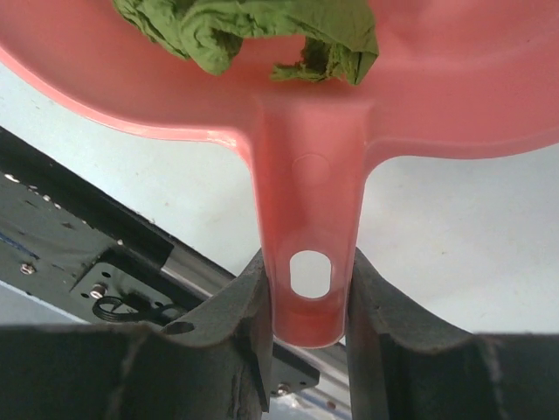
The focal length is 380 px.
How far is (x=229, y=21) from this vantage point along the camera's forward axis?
0.074 metres

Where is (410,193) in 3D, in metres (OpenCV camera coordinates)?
(0.064, -0.008, 0.181)

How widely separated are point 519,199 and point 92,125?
211mm

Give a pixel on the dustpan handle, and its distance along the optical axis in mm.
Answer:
(309, 220), 103 mm

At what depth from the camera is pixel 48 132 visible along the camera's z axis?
0.662ft

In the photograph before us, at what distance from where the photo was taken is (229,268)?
249mm

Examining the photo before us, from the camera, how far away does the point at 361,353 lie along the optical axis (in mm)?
85

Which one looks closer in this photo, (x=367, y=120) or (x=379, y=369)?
(x=379, y=369)

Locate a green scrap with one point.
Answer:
(249,30)

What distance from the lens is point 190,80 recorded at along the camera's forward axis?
96mm

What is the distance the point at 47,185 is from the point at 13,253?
0.078 meters

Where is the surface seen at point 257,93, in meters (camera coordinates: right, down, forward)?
(-0.005, -0.028, 0.093)

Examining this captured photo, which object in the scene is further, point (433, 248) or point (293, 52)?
point (433, 248)

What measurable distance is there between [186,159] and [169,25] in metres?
0.120

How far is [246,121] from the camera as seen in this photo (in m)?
0.088

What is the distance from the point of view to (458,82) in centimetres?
9.5

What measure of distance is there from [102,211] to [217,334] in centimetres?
19.9

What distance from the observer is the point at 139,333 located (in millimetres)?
36

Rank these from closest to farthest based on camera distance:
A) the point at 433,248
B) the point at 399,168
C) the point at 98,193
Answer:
the point at 399,168
the point at 433,248
the point at 98,193
